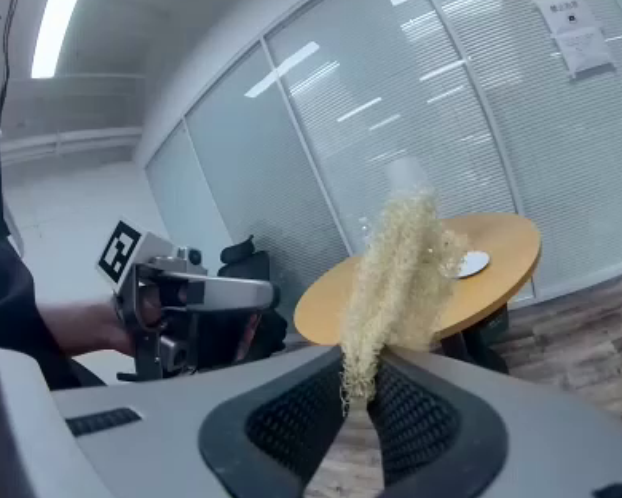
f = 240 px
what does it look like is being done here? someone seems to be using hand-held grippers to pick up and move a pale yellow, frizzy item, maybe to clean with it.
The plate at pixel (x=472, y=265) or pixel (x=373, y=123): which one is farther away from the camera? pixel (x=373, y=123)
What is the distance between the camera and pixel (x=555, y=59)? approx. 63.3 cm
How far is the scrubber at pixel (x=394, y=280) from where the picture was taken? approx. 9.8 cm
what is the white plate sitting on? the white plate is on the round wooden table.
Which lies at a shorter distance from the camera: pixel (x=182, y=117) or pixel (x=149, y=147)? pixel (x=182, y=117)
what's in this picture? a gripper is holding a pale yellow, frizzy-looking item in a room with a round wooden table, glass walls with blinds, and a person's hand holding another gripper device on the left.
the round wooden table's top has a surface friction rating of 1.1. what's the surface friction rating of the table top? it's 1.1
